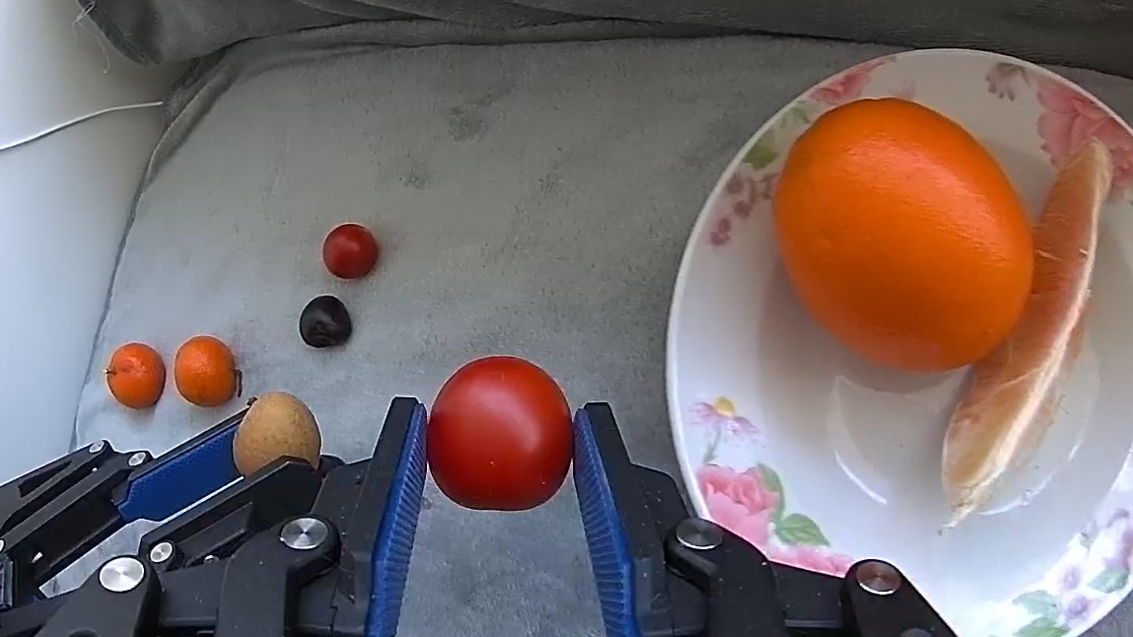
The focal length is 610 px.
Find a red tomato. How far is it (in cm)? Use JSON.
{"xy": [502, 418], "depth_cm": 11.6}
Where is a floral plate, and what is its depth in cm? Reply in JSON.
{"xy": [804, 445], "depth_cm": 15.2}
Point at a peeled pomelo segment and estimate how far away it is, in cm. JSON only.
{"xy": [1007, 409], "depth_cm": 10.1}
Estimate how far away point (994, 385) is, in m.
0.114
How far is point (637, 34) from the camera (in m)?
0.247
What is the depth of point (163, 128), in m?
0.431
